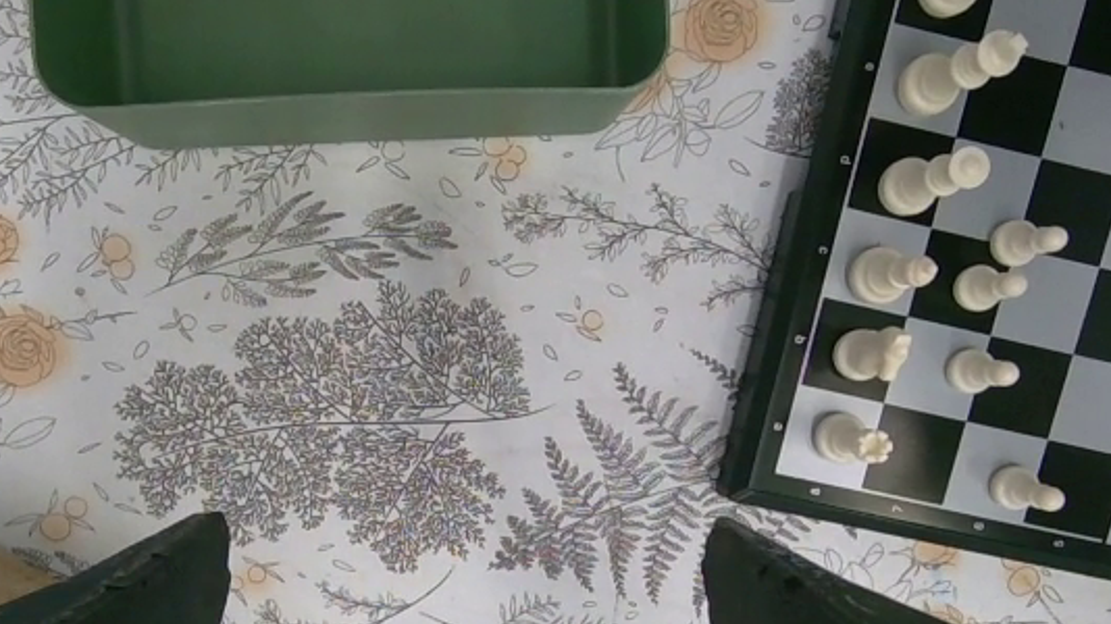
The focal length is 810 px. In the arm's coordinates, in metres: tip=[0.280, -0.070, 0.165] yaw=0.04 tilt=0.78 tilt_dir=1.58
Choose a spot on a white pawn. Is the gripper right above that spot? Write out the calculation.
White pawn: at (1016, 487)
Where the gripper would land: (452, 443)
Offset right in the picture ≈ 0.201 m
Offset up in the picture ≈ -0.011 m
Picture right, in the arm's axes = (cos(yaw), sin(yaw)) = (cos(0.04), sin(0.04)) = (0.999, 0.040)
Picture up, in the arm's axes = (-sin(yaw), cos(yaw)) = (-0.040, 0.999)
Move = offset right * picture right + offset up * picture up = 0.201 * (0.999, 0.040) + (-0.011) * (-0.040, 0.999) = (0.201, -0.003) m
Target = tip + move = (0.280, -0.070) + (0.201, -0.003) = (0.481, -0.073) m
Distance to move = sqrt(0.201^2 + (-0.003)^2) = 0.201 m
Lined up (within 0.02 m)? 0.201 >= 0.02, so no
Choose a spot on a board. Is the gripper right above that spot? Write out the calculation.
Board: at (1053, 123)
Where the gripper would land: (452, 443)
Offset right in the picture ≈ 0.209 m
Offset up in the picture ≈ 0.117 m
Picture right, in the arm's axes = (cos(yaw), sin(yaw)) = (cos(0.04), sin(0.04)) = (0.999, 0.040)
Picture up, in the arm's axes = (-sin(yaw), cos(yaw)) = (-0.040, 0.999)
Move = offset right * picture right + offset up * picture up = 0.209 * (0.999, 0.040) + 0.117 * (-0.040, 0.999) = (0.204, 0.125) m
Target = tip + move = (0.280, -0.070) + (0.204, 0.125) = (0.484, 0.055) m
Distance to move = sqrt(0.204^2 + 0.125^2) = 0.239 m
Lined up (within 0.02 m)? 0.239 >= 0.02, so no
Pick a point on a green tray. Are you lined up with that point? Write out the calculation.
Green tray: at (192, 34)
Where the gripper would land: (452, 443)
Offset right in the picture ≈ -0.093 m
Offset up in the picture ≈ 0.145 m
Picture right, in the arm's axes = (cos(yaw), sin(yaw)) = (cos(0.04), sin(0.04)) = (0.999, 0.040)
Picture up, in the arm's axes = (-sin(yaw), cos(yaw)) = (-0.040, 0.999)
Move = offset right * picture right + offset up * picture up = -0.093 * (0.999, 0.040) + 0.145 * (-0.040, 0.999) = (-0.099, 0.141) m
Target = tip + move = (0.280, -0.070) + (-0.099, 0.141) = (0.181, 0.071) m
Distance to move = sqrt((-0.099)^2 + 0.141^2) = 0.172 m
Lined up (within 0.02 m)? 0.172 >= 0.02, so no
